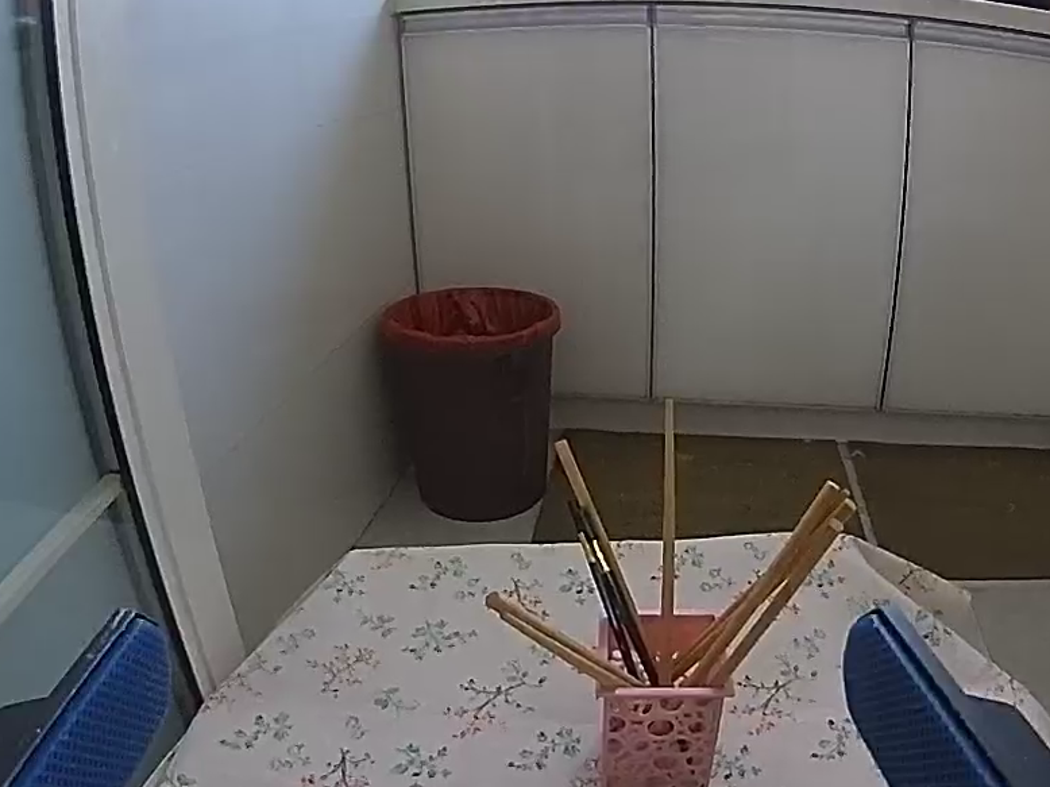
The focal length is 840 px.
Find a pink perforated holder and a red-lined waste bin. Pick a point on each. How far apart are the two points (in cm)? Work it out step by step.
Pink perforated holder: pixel (657, 733), depth ≈ 44.8 cm
Red-lined waste bin: pixel (462, 350), depth ≈ 111.2 cm
Difference in the image plane ≈ 29.2 cm
Depth difference = 111.2 − 44.8 = 66.4 cm
Distance = √(difference in the image plane² + depth difference²) = √(29.2² + 66.4²) = 72.5 cm
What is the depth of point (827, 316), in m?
1.281
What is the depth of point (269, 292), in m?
0.915
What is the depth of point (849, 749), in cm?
48.7
